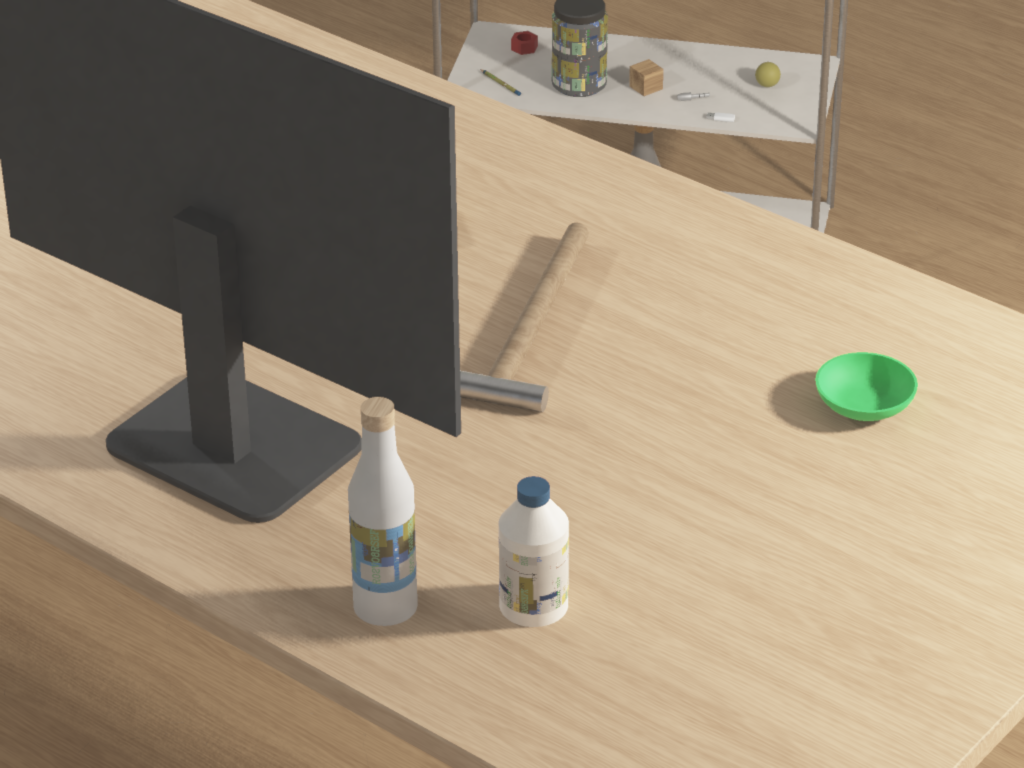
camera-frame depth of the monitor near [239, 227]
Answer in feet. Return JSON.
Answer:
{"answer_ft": 9.1}
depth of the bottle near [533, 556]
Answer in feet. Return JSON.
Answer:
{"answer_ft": 8.8}
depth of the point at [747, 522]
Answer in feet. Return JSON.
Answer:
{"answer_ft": 9.3}
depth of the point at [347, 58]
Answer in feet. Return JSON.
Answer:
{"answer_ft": 11.7}
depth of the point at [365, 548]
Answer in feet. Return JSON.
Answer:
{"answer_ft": 8.8}
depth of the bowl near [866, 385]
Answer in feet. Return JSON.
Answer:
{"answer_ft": 9.9}
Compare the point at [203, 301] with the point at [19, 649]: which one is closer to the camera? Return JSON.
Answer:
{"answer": "point at [203, 301]"}
